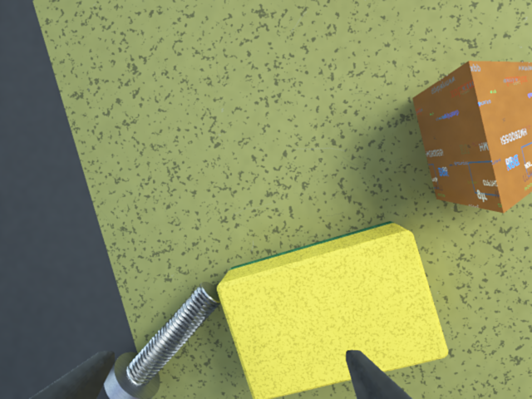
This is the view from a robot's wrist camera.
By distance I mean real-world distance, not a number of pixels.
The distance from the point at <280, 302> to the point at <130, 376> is 10.0 cm.
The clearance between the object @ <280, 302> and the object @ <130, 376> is 0.5 cm.
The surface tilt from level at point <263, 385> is 0°.
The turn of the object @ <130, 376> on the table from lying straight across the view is 49°.
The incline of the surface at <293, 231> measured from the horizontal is 0°.
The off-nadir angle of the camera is 8°.
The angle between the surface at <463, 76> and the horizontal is 90°.
